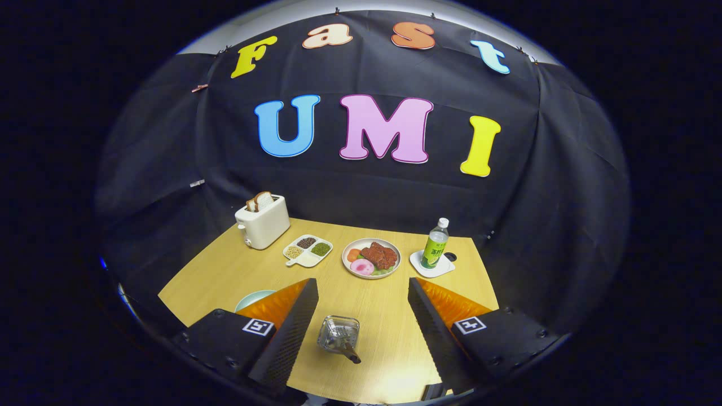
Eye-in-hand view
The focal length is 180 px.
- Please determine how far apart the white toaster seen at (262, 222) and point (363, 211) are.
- 17.4 inches
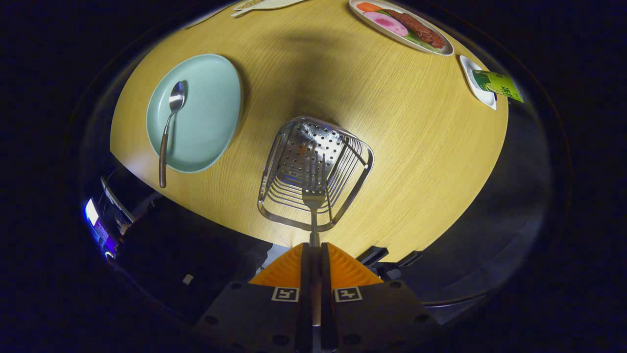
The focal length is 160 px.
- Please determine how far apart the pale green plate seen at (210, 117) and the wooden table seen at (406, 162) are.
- 11.8 inches
